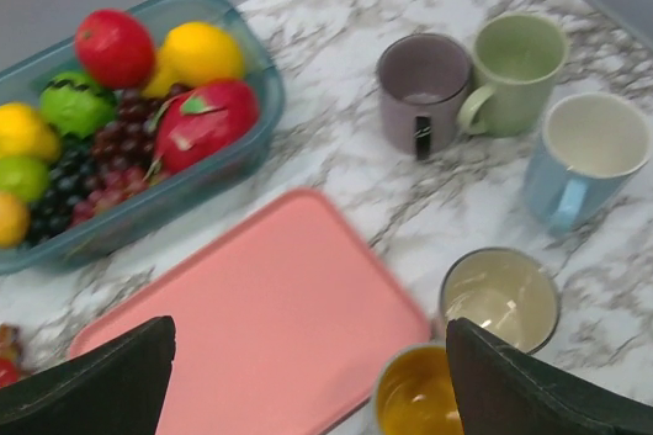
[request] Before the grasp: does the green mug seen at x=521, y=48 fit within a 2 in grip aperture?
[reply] no
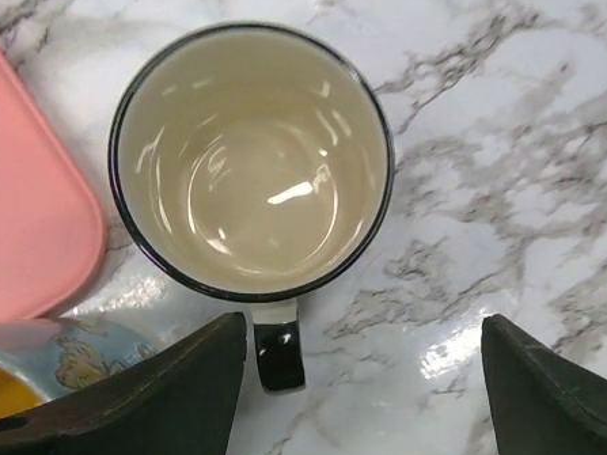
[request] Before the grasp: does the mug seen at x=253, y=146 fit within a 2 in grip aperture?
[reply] no
